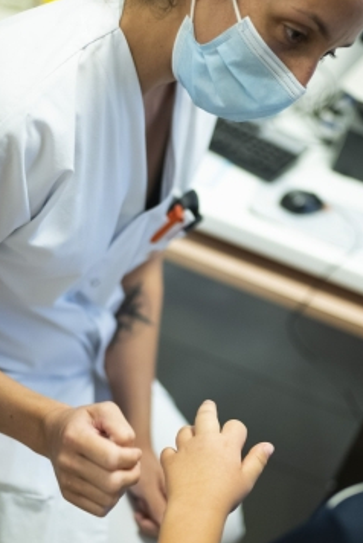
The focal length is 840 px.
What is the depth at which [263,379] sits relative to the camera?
7.64 feet

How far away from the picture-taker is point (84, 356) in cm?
119

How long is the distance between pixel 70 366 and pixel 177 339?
1.20 m

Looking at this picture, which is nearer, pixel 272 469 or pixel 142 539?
pixel 142 539

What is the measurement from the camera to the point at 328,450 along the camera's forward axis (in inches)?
87.2

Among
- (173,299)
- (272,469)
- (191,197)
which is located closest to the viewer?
(191,197)

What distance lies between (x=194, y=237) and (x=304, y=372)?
0.99 m

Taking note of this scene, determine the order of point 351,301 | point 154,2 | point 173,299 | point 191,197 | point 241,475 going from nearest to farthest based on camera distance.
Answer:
point 241,475 < point 154,2 < point 191,197 < point 351,301 < point 173,299

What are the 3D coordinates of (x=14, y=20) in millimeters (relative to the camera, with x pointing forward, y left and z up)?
(986, 192, 287)

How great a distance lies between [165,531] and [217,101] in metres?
0.52

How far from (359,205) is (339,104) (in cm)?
34

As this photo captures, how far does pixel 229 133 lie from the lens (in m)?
1.64

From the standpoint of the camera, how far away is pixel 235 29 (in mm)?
956

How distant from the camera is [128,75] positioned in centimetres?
100

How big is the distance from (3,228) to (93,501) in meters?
0.32

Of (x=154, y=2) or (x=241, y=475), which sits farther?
(x=154, y=2)

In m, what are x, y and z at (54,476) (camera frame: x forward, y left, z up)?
(1.05, 0.16, -0.26)

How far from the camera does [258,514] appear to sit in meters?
1.85

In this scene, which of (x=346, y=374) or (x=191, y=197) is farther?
(x=346, y=374)

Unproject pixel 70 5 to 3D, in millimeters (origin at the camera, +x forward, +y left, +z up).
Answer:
(1015, 131, 314)

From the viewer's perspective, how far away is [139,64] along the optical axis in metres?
1.03

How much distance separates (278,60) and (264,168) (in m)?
0.60

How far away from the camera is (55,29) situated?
98 cm
